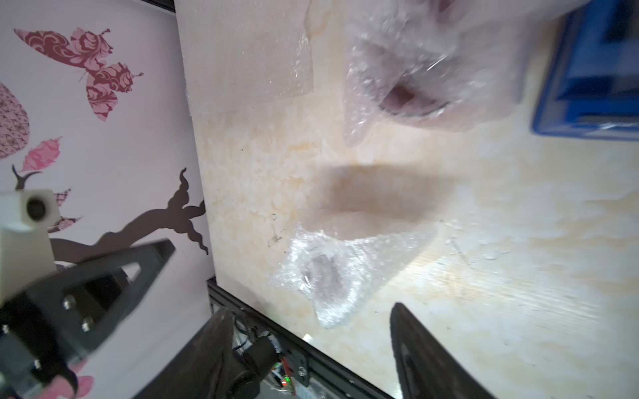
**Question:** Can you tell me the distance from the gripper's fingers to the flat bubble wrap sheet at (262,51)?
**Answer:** 39.9 cm

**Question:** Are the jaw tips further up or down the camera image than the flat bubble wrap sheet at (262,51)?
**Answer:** down

